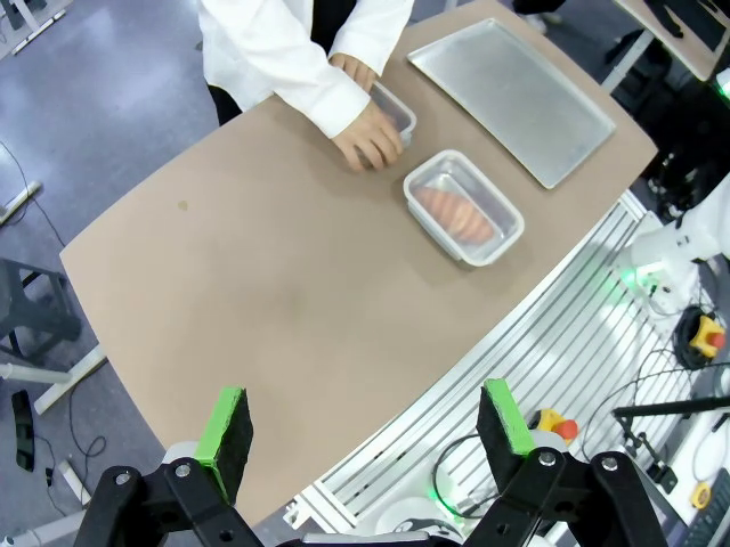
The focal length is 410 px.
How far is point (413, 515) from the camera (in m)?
0.650
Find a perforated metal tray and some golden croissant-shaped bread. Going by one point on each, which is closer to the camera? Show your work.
Perforated metal tray: at (493, 73), depth ~ 80.3 cm
Golden croissant-shaped bread: at (457, 215), depth ~ 69.0 cm
Compare the depths: 69.0 < 80.3
Closer to the camera: golden croissant-shaped bread
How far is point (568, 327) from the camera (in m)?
0.804
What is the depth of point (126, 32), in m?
1.863
